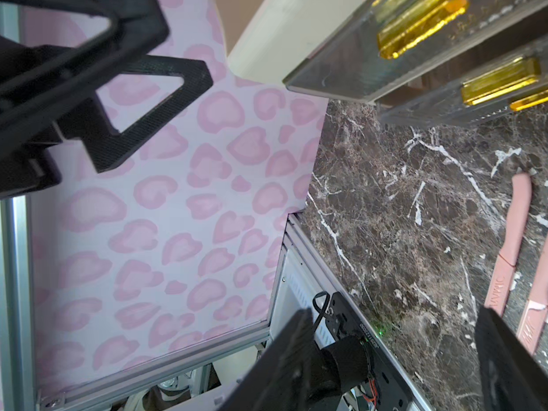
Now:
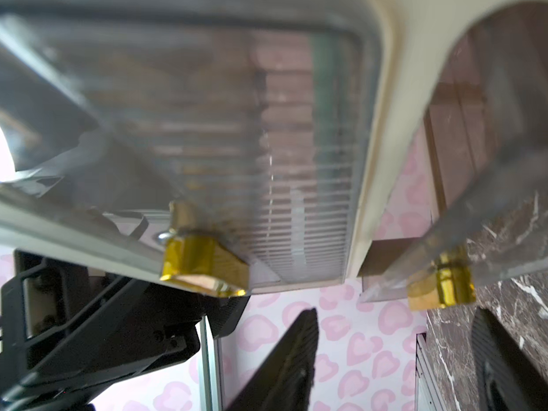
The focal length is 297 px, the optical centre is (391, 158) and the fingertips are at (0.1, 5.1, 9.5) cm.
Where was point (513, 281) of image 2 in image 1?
[423, 145]
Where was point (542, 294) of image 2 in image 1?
[449, 149]
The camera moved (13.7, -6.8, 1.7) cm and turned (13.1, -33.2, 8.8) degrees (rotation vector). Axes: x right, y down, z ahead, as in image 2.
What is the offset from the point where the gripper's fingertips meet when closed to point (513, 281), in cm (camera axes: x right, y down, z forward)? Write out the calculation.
In image 1: (423, 145)
Lens distortion: small
Without the rotation = (423, 145) rotated by (-13.1, 33.2, -8.8) degrees = (640, 199)
Disparity in x = 640 - 513 = 127 px
Pixels from centre = 640 - 391 = 249 px
Depth = (focal length × move right - pixels from centre × move ahead) / disparity = (297 × 13.7 - 249 × 1.7) / 127 = (4068.9 - 423.3) / 127 = 3645.6 / 127 = 28.7 cm
Right of the camera ≈ 11.8 cm
Down from the camera ≈ 11.1 cm
From the fingertips = (right, down, depth) - fingertips = (11.8, 11.1, 28.7) - (0.1, 5.1, 9.5) = (11.7, 6.0, 19.2) cm
Would closing now pinch that exact spot? no
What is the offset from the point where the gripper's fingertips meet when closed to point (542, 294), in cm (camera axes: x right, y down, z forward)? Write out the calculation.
In image 1: (449, 149)
Lens distortion: small
Without the rotation = (449, 149) rotated by (-13.1, 33.2, -8.8) degrees = (687, 200)
Disparity in x = 687 - 542 = 145 px
Pixels from centre = 687 - 391 = 296 px
Depth = (focal length × move right - pixels from centre × move ahead) / disparity = (297 × 13.7 - 296 × 1.7) / 145 = (4068.9 - 503.2) / 145 = 3565.7 / 145 = 24.6 cm
Right of the camera ≈ 12.5 cm
Down from the camera ≈ 10.5 cm
From the fingertips = (right, down, depth) - fingertips = (12.5, 10.5, 24.6) - (0.1, 5.1, 9.5) = (12.4, 5.4, 15.1) cm
Would closing now pinch that exact spot? no
